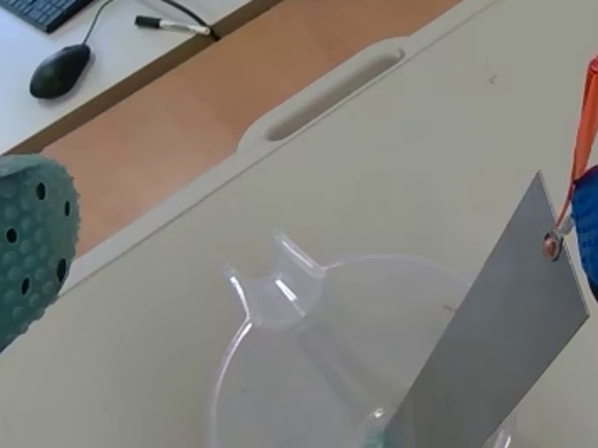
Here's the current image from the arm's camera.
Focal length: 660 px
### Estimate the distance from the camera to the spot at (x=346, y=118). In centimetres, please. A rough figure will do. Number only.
39

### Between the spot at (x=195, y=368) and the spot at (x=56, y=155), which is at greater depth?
spot at (x=56, y=155)

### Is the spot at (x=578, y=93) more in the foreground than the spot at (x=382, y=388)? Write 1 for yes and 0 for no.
0

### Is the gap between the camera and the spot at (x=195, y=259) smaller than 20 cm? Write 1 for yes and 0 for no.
0

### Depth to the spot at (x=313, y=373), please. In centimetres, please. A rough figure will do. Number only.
26

